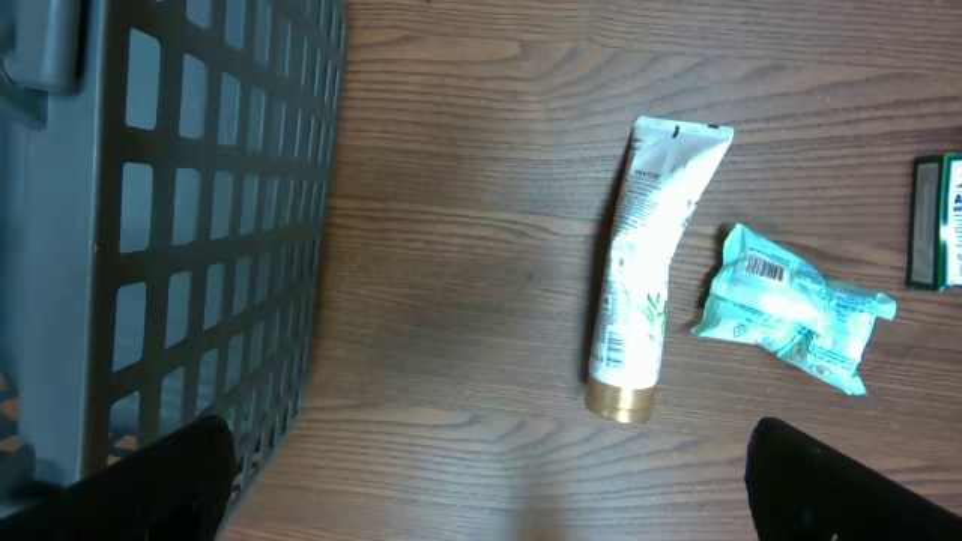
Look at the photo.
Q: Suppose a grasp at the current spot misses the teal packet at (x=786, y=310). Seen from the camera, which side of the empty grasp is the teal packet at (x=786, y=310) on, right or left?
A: Right
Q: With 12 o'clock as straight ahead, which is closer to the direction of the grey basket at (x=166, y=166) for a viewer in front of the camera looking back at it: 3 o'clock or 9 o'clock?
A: 3 o'clock
